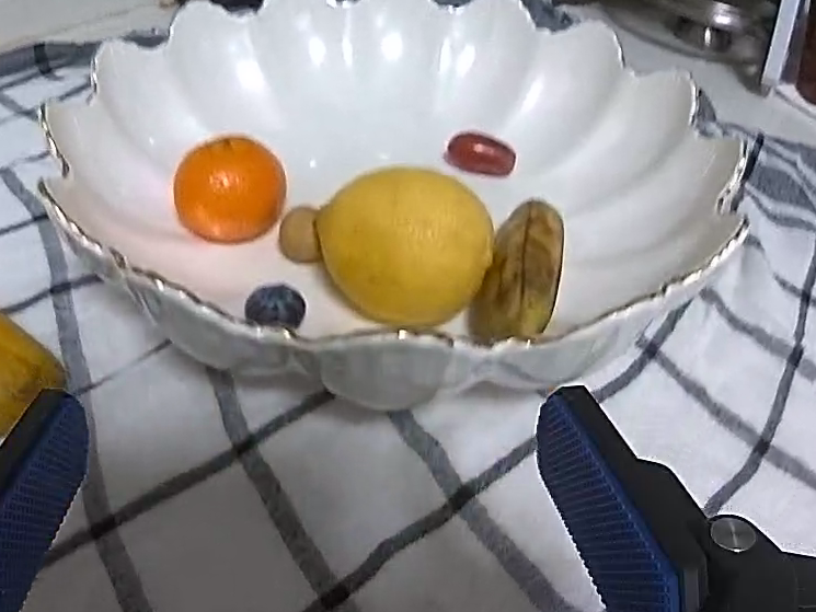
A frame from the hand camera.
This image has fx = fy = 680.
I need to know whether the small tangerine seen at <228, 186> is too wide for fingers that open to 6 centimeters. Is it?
No

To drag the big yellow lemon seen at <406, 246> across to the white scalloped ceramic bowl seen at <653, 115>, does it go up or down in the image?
Up

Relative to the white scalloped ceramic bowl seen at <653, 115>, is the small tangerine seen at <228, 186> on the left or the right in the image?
Left

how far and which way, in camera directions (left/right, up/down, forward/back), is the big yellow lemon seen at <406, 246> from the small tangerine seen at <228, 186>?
6.4 centimeters right; 2.1 centimeters down; 5.2 centimeters back

